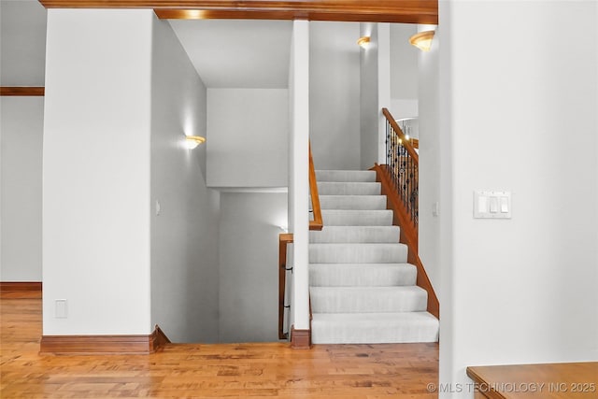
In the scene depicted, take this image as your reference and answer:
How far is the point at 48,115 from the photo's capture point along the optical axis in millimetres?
3541

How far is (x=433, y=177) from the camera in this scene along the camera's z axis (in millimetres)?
3814

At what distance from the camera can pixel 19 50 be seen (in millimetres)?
6223

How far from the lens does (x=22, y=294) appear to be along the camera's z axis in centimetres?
614

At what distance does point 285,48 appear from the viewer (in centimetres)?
493

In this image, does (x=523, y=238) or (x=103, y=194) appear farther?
(x=103, y=194)

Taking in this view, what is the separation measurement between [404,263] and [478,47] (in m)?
3.29

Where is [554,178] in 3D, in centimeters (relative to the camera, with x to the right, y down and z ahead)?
(101, -9, 181)

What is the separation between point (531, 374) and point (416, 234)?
3.16m

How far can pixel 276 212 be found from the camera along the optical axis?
26.3 feet

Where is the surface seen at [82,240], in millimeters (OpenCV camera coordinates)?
(-1679, 319, 3543)

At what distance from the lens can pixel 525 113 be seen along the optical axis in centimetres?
180

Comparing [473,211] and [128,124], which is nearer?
[473,211]

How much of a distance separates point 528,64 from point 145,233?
112 inches

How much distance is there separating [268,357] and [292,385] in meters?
0.57

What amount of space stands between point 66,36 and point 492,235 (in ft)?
11.3

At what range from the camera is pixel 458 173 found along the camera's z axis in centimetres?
178

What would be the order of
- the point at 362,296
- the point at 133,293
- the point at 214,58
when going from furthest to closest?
the point at 214,58
the point at 362,296
the point at 133,293

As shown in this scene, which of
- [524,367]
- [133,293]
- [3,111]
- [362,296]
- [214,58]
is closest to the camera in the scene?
[524,367]

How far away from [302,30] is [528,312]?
282 cm

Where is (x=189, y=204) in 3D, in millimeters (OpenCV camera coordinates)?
(-1266, 54, 5262)

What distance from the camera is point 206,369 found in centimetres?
314

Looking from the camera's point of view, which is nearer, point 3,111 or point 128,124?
point 128,124
